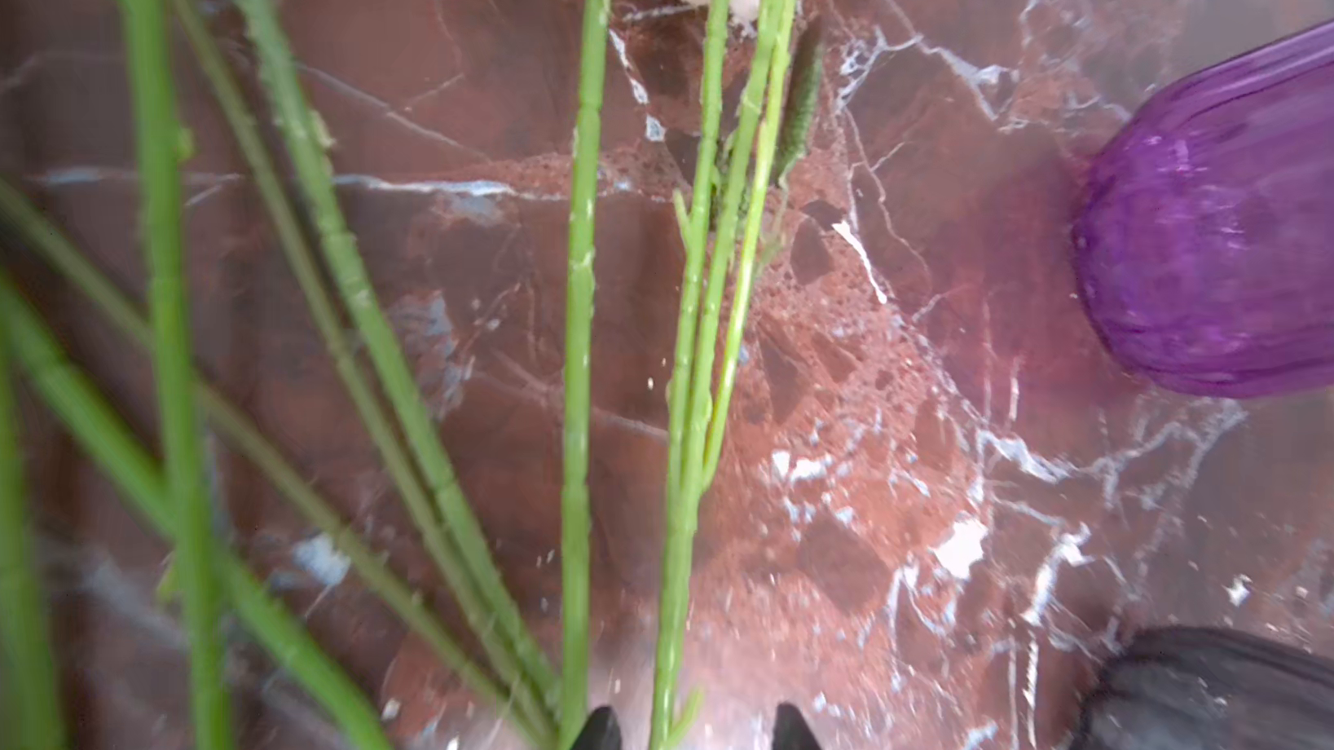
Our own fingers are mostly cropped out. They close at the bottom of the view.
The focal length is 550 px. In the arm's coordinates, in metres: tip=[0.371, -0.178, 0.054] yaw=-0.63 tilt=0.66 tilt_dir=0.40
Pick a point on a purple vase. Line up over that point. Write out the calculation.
Purple vase: at (1277, 234)
Going straight down, the gripper lands at: (624, 663)
Gap right in the image ≈ 0.169 m
Gap up in the image ≈ 0.105 m
Image right, in the arm's axes = (cos(yaw), sin(yaw)) = (cos(-0.63), sin(-0.63)) = (0.808, -0.589)
Image up, in the arm's axes = (-sin(yaw), cos(yaw)) = (0.589, 0.808)
Move = gap right × image right + gap up × image up = 0.169 × (0.808, -0.589) + 0.105 × (0.589, 0.808) = (0.198, -0.015) m
Target = tip + move = (0.371, -0.178) + (0.198, -0.015) = (0.569, -0.193) m
Distance to move = √(0.198² + (-0.015)²) = 0.199 m
Lined up already (within 0.02 m)? 0.199 ≥ 0.02, so no
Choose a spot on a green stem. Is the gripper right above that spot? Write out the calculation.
Green stem: at (59, 383)
Going straight down, the gripper lands at: (624, 663)
Gap right in the image ≈ -0.103 m
Gap up in the image ≈ 0.058 m
Image right, in the arm's axes = (cos(yaw), sin(yaw)) = (cos(-0.63), sin(-0.63)) = (0.808, -0.589)
Image up, in the arm's axes = (-sin(yaw), cos(yaw)) = (0.589, 0.808)
Move = gap right × image right + gap up × image up = -0.103 × (0.808, -0.589) + 0.058 × (0.589, 0.808) = (-0.049, 0.108) m
Target = tip + move = (0.371, -0.178) + (-0.049, 0.108) = (0.322, -0.070) m
Distance to move = √((-0.049)² + 0.108²) = 0.119 m
Lined up (within 0.02 m)? 0.119 ≥ 0.02, so no
